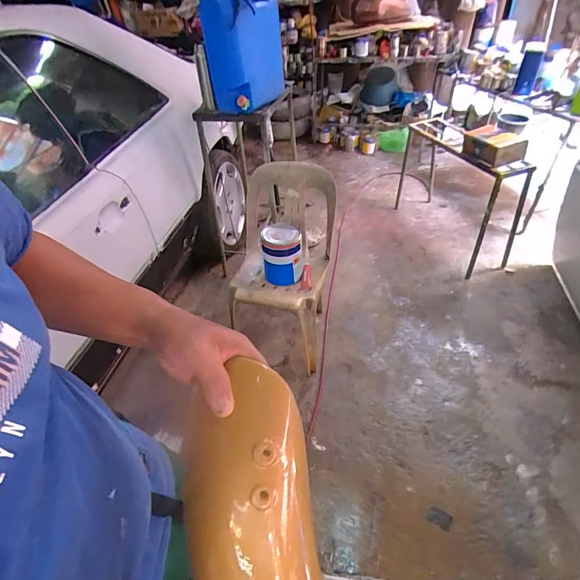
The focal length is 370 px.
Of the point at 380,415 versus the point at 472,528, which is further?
the point at 380,415

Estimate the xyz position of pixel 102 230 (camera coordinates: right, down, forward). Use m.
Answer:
(-0.642, -0.203, 1.276)

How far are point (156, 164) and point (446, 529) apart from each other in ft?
6.007

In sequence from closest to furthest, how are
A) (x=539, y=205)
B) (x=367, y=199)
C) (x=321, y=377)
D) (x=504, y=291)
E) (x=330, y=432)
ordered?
(x=330, y=432) < (x=321, y=377) < (x=504, y=291) < (x=539, y=205) < (x=367, y=199)

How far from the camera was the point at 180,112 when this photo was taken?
1651 millimetres

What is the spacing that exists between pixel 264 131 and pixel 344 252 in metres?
0.827

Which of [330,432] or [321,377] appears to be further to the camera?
[321,377]

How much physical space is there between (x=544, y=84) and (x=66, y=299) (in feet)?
8.930

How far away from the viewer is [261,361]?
1.130 feet

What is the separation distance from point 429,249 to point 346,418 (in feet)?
3.762

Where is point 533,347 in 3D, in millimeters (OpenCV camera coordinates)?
(1066, 252, 1631)

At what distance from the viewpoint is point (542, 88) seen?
2142 mm

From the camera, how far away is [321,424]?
1.454 m

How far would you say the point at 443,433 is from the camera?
4.557ft

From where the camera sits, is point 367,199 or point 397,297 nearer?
point 397,297

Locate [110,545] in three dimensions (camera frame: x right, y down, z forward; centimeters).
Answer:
(-16.2, 23.0, 33.5)

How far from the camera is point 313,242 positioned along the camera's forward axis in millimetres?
2250

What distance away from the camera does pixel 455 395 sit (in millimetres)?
1503

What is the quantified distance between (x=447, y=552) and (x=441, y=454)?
303 mm

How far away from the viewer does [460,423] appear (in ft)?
4.633

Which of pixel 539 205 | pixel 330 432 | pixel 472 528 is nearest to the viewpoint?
pixel 472 528

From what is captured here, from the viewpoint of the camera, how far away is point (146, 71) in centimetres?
156.3

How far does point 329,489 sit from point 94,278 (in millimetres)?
1187
